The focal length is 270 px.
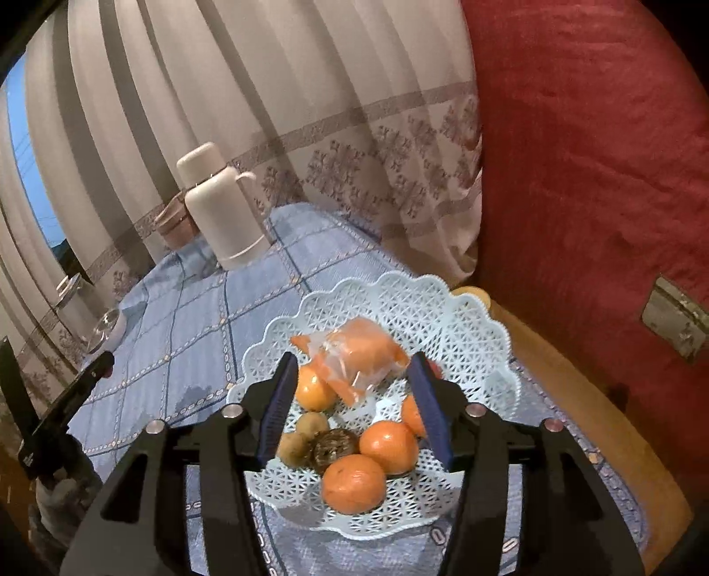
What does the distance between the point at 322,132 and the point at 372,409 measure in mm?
662

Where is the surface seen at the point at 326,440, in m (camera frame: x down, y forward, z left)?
(0.110, 0.178, 0.018)

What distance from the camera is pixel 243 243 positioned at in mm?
491

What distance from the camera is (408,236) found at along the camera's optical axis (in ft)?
2.943

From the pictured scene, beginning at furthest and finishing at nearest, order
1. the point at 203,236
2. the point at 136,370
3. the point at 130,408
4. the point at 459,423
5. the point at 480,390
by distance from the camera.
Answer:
the point at 203,236 → the point at 136,370 → the point at 130,408 → the point at 480,390 → the point at 459,423

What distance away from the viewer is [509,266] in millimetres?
951

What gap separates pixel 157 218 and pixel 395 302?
497 mm

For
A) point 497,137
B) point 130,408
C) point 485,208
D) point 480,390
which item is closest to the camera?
point 480,390

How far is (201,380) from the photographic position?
301 millimetres

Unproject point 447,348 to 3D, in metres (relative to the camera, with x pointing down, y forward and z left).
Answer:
(0.049, 0.219, -0.082)

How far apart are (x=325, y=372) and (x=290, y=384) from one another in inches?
3.17

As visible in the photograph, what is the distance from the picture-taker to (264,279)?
42.8 centimetres

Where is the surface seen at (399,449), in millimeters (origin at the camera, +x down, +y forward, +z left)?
(101, 150, -31)

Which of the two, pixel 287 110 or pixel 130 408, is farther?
pixel 287 110

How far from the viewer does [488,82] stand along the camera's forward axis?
0.672 metres

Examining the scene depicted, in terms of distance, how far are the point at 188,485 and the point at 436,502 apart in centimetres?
23.8

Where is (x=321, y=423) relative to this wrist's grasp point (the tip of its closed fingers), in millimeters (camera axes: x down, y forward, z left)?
(67, 65, 24)

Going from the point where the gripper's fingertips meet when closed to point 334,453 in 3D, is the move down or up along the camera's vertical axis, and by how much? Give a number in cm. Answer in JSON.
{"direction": "down", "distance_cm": 7.7}

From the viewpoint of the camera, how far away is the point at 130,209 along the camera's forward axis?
1.605ft

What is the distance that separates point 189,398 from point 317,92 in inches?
29.32

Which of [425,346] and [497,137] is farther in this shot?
[497,137]

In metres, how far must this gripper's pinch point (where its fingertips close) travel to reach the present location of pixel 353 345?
0.063

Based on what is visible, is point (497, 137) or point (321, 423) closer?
point (321, 423)

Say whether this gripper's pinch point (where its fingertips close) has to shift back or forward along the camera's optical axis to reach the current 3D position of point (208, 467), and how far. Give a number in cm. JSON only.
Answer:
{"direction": "back", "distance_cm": 7.8}

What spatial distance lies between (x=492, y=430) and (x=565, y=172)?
880 millimetres

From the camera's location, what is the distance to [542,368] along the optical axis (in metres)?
0.820

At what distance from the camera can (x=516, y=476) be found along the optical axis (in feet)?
0.398
